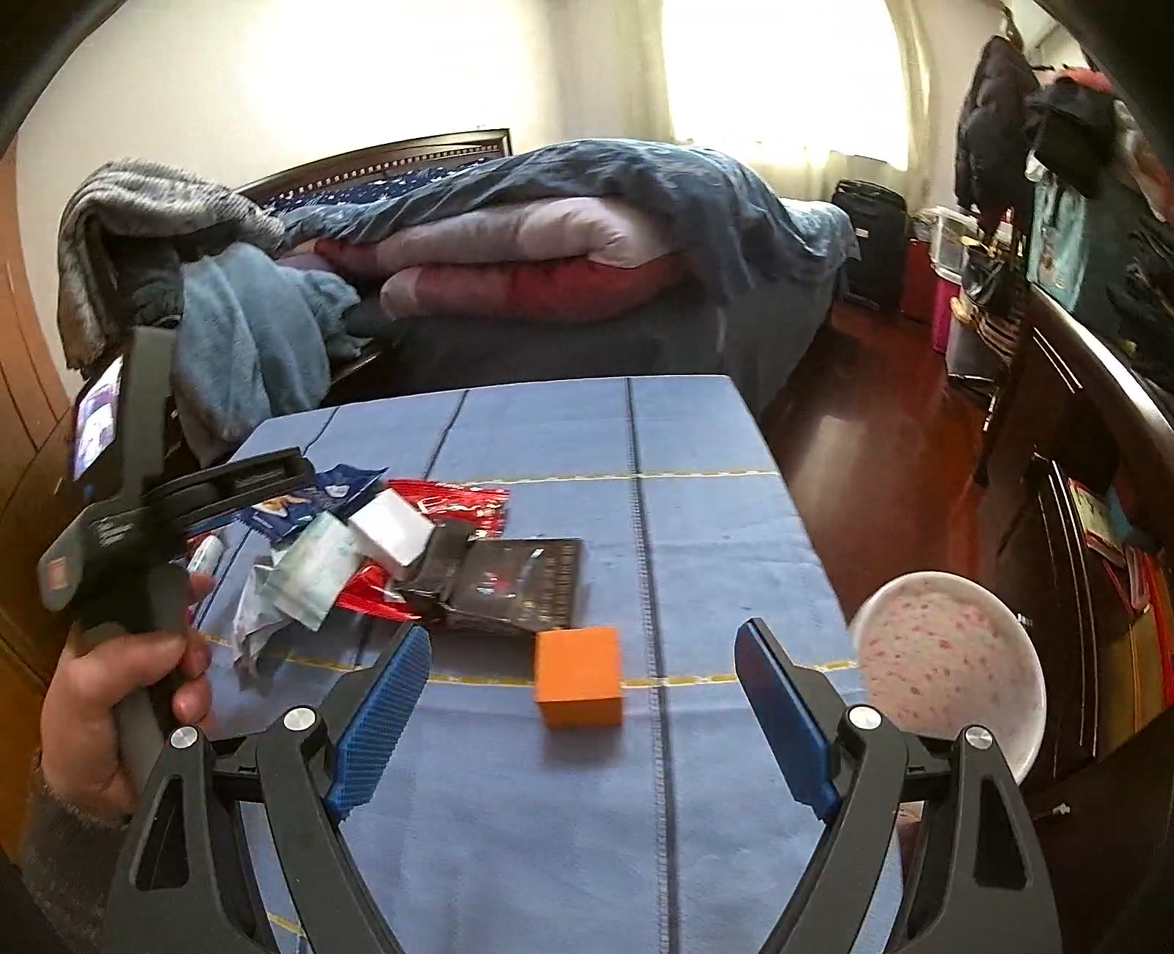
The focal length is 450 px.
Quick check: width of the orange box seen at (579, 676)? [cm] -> About 3.6 cm.
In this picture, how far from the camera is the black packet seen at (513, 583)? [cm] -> About 22.3 cm.
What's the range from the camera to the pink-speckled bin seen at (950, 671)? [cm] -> About 33.2 cm.
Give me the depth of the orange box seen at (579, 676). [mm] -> About 176 mm.
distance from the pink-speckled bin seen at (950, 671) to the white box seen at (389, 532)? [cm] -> About 53.9 cm.
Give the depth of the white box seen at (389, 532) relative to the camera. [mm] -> About 249 mm.
